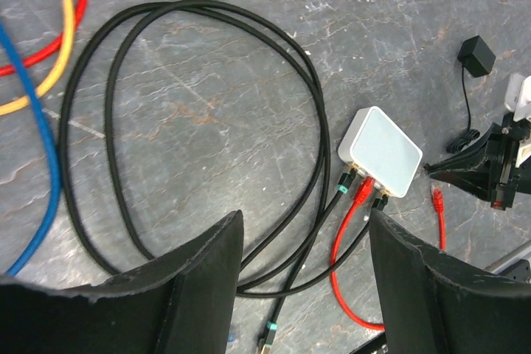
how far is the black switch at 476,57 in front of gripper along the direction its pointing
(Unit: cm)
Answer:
34.4
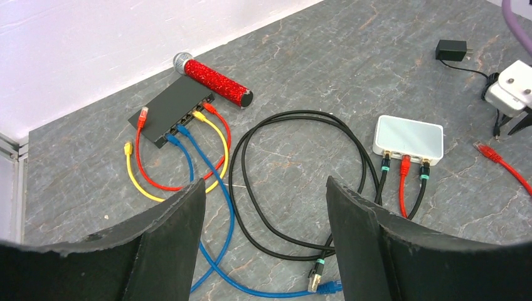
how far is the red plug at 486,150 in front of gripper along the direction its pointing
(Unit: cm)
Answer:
19.2
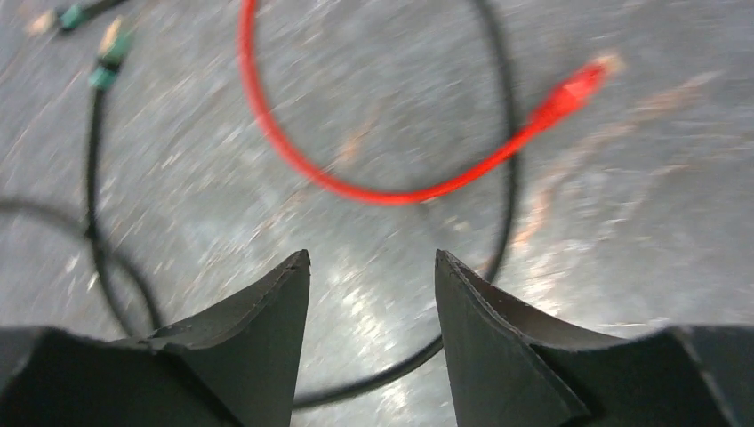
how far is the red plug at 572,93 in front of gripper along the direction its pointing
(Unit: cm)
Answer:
7.8
